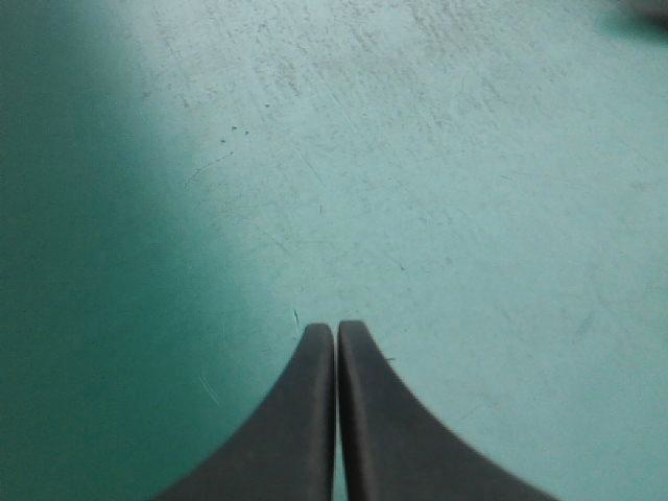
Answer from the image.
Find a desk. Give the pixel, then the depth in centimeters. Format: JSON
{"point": [470, 157], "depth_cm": 33}
